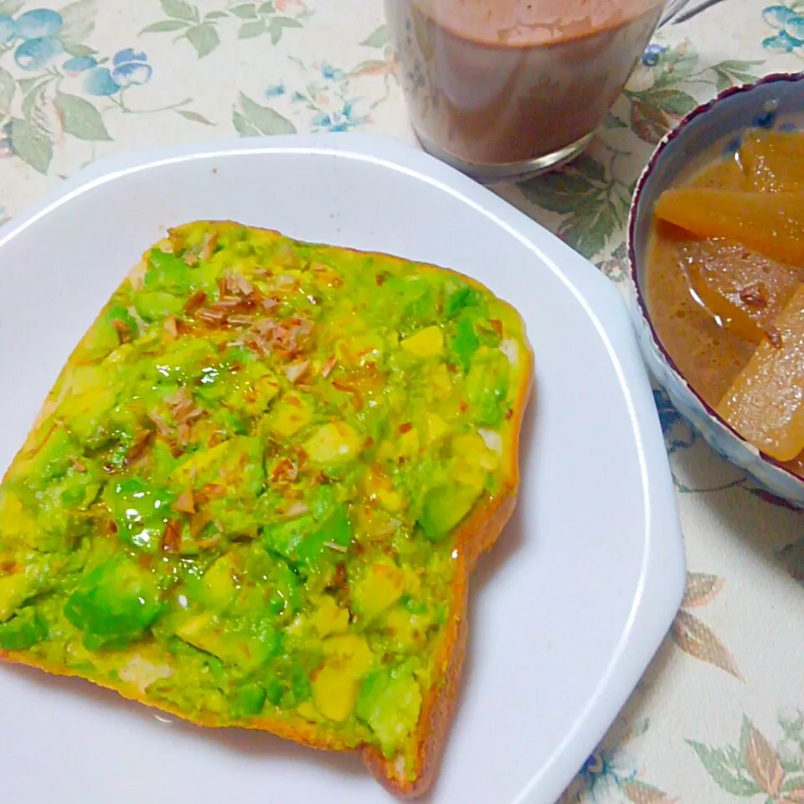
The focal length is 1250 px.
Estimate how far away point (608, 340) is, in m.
0.34
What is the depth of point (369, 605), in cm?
29.7
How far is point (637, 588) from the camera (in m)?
0.32
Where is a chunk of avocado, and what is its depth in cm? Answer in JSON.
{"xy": [232, 638], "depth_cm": 29.4}
